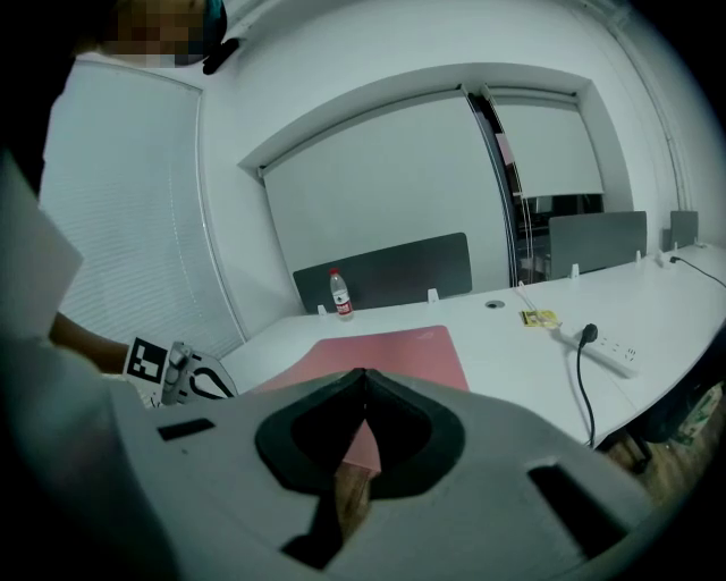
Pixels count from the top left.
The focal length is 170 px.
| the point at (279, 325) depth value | 90.9 centimetres |
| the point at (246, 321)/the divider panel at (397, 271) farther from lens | the point at (246, 321) |
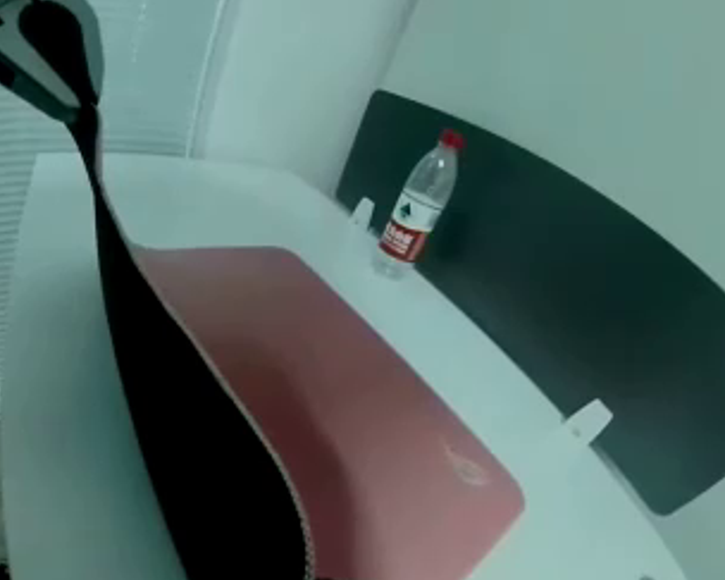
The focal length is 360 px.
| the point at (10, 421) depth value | 15.5 centimetres |
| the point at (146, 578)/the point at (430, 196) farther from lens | the point at (430, 196) |
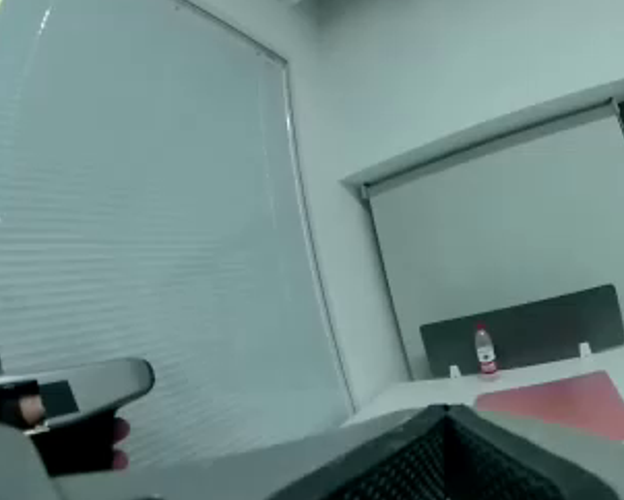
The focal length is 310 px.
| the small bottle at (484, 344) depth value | 100.4 centimetres |
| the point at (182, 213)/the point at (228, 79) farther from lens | the point at (228, 79) |
